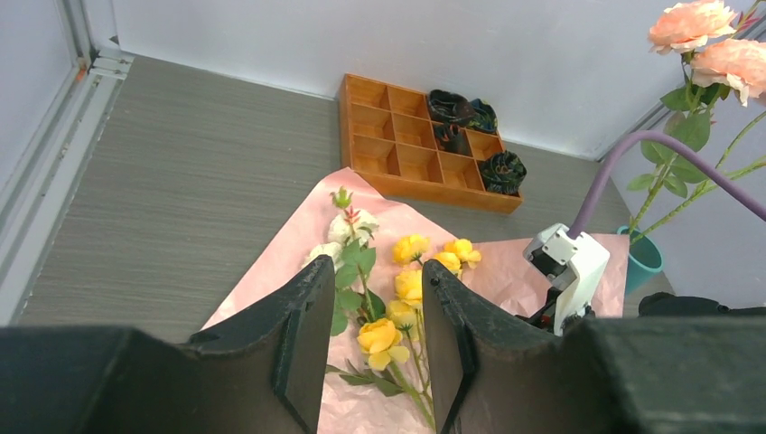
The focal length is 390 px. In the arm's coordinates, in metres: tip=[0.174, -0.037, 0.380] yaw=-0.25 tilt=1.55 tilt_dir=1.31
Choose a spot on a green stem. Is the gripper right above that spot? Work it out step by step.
Green stem: pixel (403, 382)
Where the gripper would land: (257, 433)
Gap right in the picture: about 0.168 m
Gap up in the picture: about 0.067 m
Picture right, in the arm's axes = (cos(yaw), sin(yaw)) = (cos(-0.25), sin(-0.25)) = (0.969, -0.247)
Picture up, in the arm's axes = (-sin(yaw), cos(yaw)) = (0.247, 0.969)
Move = gap right * picture right + gap up * picture up = 0.168 * (0.969, -0.247) + 0.067 * (0.247, 0.969) = (0.179, 0.023) m
Target = tip + move = (0.174, -0.037) + (0.179, 0.023) = (0.353, -0.014) m
Length of the move = sqrt(0.179^2 + 0.023^2) = 0.180 m
Lined up (within 0.02 m)? 0.180 >= 0.02, so no
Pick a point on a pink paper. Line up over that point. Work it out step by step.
Pink paper: pixel (359, 411)
Where the gripper would land: (257, 433)
Gap right in the picture: about 0.115 m
Gap up in the picture: about 0.029 m
Picture right, in the arm's axes = (cos(yaw), sin(yaw)) = (cos(-0.25), sin(-0.25)) = (0.969, -0.247)
Picture up, in the arm's axes = (-sin(yaw), cos(yaw)) = (0.247, 0.969)
Move = gap right * picture right + gap up * picture up = 0.115 * (0.969, -0.247) + 0.029 * (0.247, 0.969) = (0.119, 0.000) m
Target = tip + move = (0.174, -0.037) + (0.119, 0.000) = (0.293, -0.037) m
Length of the move = sqrt(0.119^2 + 0.000^2) = 0.119 m
Lined up to begin with (within 0.02 m)? 0.119 >= 0.02, so no
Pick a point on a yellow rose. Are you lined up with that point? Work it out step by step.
Yellow rose: pixel (378, 339)
Where the gripper would land: (257, 433)
Gap right in the picture: about 0.120 m
Gap up in the picture: about 0.102 m
Picture right, in the arm's axes = (cos(yaw), sin(yaw)) = (cos(-0.25), sin(-0.25)) = (0.969, -0.247)
Picture up, in the arm's axes = (-sin(yaw), cos(yaw)) = (0.247, 0.969)
Move = gap right * picture right + gap up * picture up = 0.120 * (0.969, -0.247) + 0.102 * (0.247, 0.969) = (0.141, 0.069) m
Target = tip + move = (0.174, -0.037) + (0.141, 0.069) = (0.315, 0.032) m
Length of the move = sqrt(0.141^2 + 0.069^2) = 0.157 m
Lined up (within 0.02 m)? 0.157 >= 0.02, so no
